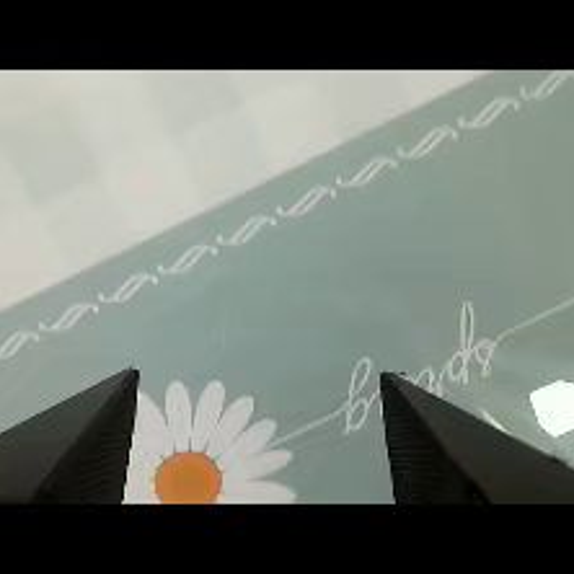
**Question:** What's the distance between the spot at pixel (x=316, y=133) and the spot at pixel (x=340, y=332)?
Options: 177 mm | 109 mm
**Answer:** 109 mm

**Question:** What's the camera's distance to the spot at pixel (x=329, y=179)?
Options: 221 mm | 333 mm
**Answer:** 333 mm

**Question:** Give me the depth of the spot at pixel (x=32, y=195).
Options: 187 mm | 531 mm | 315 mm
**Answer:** 315 mm

